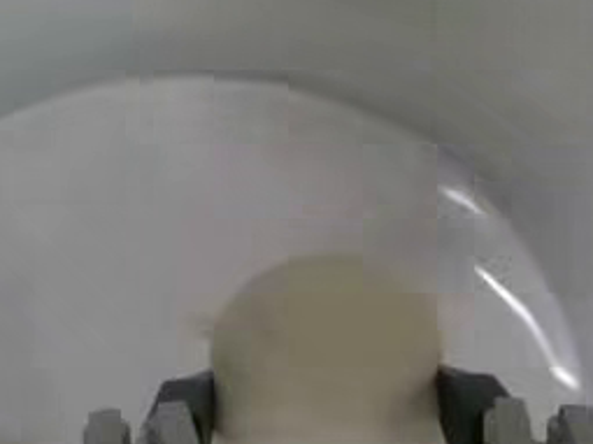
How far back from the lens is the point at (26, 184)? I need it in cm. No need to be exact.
26cm
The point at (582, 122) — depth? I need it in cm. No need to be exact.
33cm
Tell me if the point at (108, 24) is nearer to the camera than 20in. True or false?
true
